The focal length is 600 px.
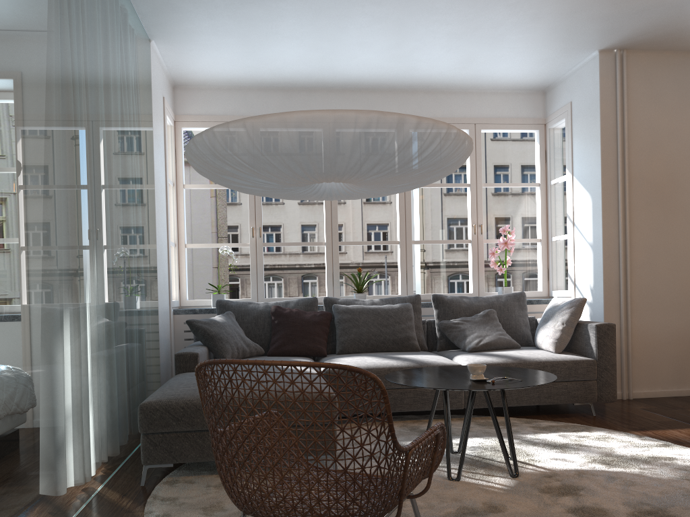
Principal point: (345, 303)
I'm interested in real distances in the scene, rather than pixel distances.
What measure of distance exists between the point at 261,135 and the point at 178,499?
5.33 feet

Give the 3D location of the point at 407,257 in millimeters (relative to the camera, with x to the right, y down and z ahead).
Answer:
(580, -426, 5543)

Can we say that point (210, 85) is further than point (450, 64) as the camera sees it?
Yes

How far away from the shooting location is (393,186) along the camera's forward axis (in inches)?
120

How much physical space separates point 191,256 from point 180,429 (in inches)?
2392

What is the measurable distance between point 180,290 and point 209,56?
198 centimetres

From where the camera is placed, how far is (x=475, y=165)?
5609 mm

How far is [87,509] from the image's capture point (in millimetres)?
2566

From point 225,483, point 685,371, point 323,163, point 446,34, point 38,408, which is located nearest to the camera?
point 225,483

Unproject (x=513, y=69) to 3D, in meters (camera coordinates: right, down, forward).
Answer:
(1.44, -2.00, 5.10)

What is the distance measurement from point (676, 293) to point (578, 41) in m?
2.15

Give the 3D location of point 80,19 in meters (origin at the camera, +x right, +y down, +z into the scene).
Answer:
(-1.22, -1.31, 2.74)

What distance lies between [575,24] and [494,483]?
11.0 feet

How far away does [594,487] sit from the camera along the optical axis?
2.66 metres

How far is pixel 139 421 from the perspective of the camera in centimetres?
286

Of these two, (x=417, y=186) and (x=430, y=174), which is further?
(x=417, y=186)

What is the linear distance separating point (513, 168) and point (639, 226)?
169 ft

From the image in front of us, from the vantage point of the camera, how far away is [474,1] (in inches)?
153

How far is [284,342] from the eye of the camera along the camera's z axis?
14.9ft

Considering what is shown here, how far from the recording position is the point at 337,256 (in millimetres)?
5467

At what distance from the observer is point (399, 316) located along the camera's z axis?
4737 millimetres

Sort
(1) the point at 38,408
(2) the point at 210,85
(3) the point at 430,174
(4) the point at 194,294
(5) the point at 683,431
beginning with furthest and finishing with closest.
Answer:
(4) the point at 194,294, (2) the point at 210,85, (5) the point at 683,431, (3) the point at 430,174, (1) the point at 38,408

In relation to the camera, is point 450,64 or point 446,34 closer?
point 446,34
